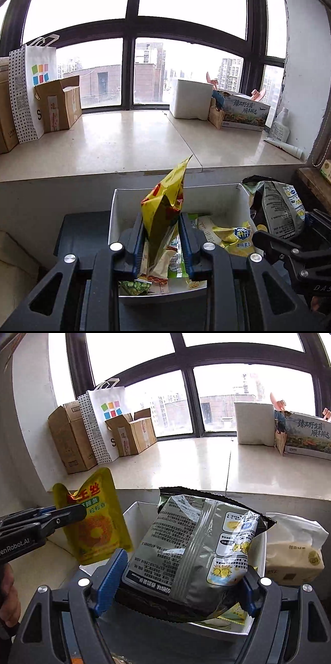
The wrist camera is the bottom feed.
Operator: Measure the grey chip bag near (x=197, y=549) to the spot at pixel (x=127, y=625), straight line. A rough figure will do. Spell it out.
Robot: Twenty-eight centimetres.
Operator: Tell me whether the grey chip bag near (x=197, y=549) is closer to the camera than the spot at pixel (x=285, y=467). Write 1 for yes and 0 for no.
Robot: 1
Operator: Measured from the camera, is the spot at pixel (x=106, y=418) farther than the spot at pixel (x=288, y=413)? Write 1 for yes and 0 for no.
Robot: 1
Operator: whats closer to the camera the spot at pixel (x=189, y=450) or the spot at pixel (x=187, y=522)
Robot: The spot at pixel (x=187, y=522).
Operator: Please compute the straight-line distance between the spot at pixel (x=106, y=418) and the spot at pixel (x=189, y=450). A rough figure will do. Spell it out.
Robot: Forty-six centimetres.
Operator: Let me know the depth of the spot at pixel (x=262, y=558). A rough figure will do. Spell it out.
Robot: Eighteen centimetres.
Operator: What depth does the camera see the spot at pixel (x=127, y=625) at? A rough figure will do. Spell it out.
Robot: Twenty-three centimetres.
